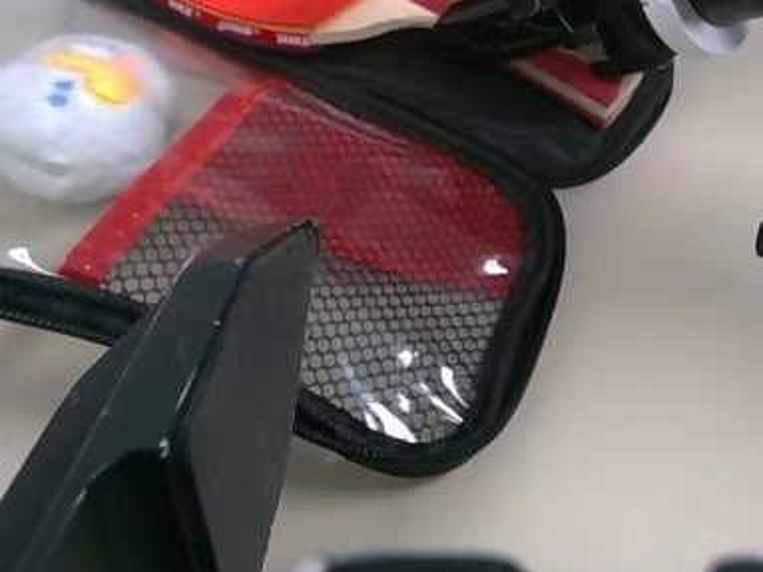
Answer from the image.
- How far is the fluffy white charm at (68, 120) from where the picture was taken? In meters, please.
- Roughly 0.230 m
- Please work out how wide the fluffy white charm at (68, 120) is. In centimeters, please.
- Roughly 5.7 cm
